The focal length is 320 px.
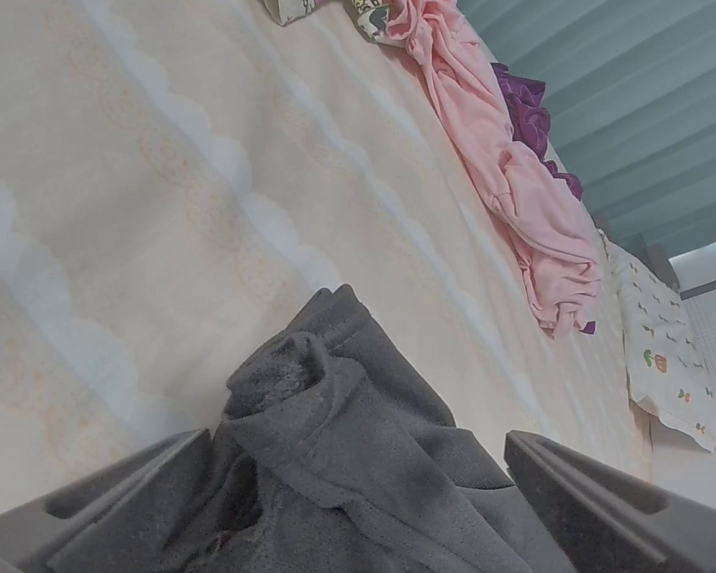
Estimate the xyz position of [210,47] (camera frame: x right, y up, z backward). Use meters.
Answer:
(-0.073, 0.118, -0.127)

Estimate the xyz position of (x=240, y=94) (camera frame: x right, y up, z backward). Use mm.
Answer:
(-55, 90, -132)

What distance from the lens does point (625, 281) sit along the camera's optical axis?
2.694 feet

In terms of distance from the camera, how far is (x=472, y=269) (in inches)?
8.68

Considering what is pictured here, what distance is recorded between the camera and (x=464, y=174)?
0.269m

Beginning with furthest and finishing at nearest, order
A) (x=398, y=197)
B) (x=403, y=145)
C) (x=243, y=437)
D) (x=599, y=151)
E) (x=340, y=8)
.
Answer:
(x=599, y=151)
(x=340, y=8)
(x=403, y=145)
(x=398, y=197)
(x=243, y=437)

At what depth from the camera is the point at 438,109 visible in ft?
0.907

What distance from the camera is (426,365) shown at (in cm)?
15.9

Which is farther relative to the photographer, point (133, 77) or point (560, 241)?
point (560, 241)

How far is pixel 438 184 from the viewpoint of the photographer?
0.225m

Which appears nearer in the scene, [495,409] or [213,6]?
[213,6]

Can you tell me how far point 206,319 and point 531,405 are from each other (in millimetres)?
242

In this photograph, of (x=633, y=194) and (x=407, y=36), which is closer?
(x=407, y=36)

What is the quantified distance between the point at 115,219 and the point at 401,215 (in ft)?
0.467

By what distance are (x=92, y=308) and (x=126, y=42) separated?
11.6 centimetres

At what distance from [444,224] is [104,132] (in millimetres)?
194

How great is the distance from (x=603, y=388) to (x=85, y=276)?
1.994 feet

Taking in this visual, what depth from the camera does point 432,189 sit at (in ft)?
0.715

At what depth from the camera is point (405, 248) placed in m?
0.176

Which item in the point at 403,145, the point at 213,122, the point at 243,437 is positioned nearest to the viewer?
the point at 243,437

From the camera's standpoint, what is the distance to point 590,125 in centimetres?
108.3

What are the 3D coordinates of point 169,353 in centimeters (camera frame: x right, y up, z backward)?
(-5.6, -2.0, -8.7)

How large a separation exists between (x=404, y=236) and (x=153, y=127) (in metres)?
0.133
